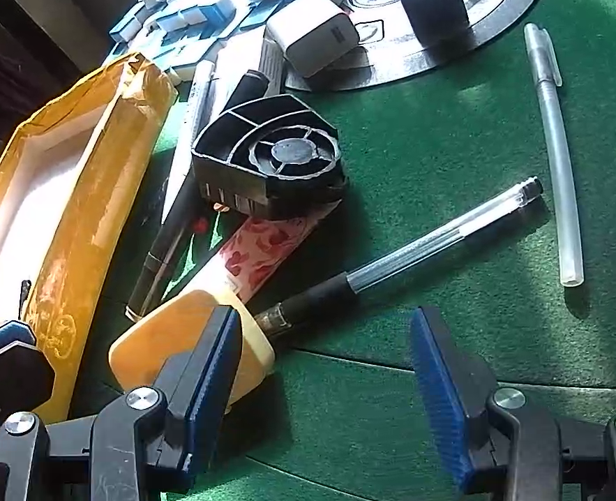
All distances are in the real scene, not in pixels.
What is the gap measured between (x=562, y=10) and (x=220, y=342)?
23.8 centimetres

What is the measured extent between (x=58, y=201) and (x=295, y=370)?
10.25 inches

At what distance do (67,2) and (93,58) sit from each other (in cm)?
30.0

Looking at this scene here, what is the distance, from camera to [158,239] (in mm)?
206

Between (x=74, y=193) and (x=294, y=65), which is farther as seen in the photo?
(x=294, y=65)

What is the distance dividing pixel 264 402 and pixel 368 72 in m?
0.180

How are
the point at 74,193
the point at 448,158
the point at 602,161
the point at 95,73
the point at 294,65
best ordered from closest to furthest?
the point at 602,161 → the point at 448,158 → the point at 74,193 → the point at 294,65 → the point at 95,73

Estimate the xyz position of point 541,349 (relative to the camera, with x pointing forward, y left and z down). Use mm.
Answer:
(123, -75, 34)

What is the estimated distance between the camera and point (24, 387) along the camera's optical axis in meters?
0.095

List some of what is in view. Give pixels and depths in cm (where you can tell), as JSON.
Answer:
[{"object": "clear gel pen", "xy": [408, 257]}, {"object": "black fan", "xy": [273, 162], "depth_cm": 17.6}]

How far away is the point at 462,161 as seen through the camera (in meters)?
0.171

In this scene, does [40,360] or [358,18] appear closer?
[40,360]

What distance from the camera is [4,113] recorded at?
2.964 feet

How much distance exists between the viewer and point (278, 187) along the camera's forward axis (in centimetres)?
16.7

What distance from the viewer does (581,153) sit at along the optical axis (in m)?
0.144

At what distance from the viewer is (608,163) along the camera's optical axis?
136mm

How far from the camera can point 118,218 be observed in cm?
23.3

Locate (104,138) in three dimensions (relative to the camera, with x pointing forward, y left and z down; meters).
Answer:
(0.222, 0.118, -0.062)
